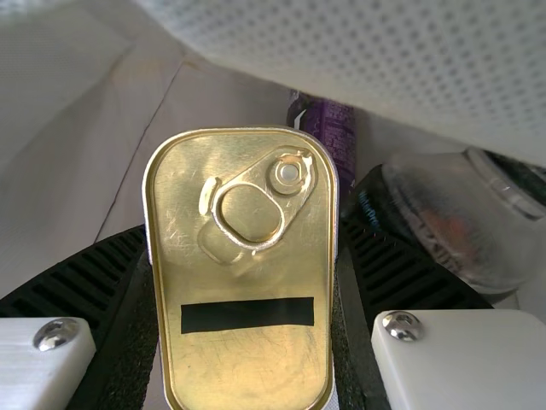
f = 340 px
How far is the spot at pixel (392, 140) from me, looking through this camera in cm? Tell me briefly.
The depth is 27.9 cm.

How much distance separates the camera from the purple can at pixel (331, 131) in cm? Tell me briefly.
About 23.7 cm.

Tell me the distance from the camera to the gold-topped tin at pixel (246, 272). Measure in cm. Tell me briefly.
9.8 cm from the camera.

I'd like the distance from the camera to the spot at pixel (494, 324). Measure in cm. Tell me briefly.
Roughly 6.2 cm from the viewpoint.

